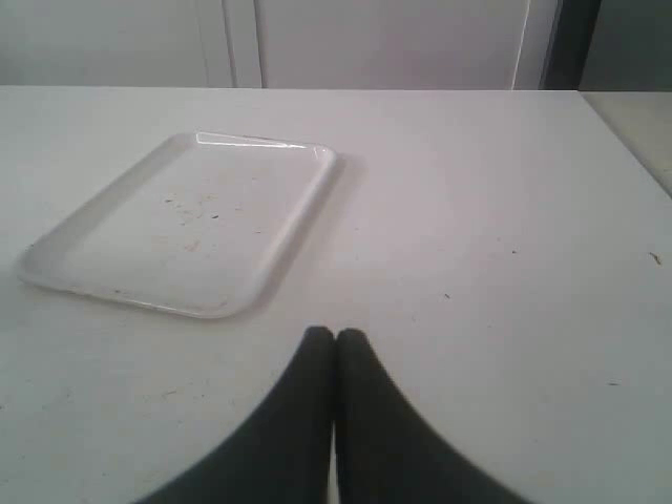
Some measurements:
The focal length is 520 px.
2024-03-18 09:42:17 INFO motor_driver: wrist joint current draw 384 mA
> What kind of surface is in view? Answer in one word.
Table
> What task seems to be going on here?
No clear task can be seen, though the gripper may be about to work with the empty tray.
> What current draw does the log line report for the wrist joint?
The log line reports a wrist joint current draw of 384 mA.
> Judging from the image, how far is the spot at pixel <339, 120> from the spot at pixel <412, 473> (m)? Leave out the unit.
0.589
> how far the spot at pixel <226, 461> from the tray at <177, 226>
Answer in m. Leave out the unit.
0.398
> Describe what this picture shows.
A shallow white tray with nothing in it sits on a white, slightly marked surface, with the dark tips of a gripper at the bottom edge.
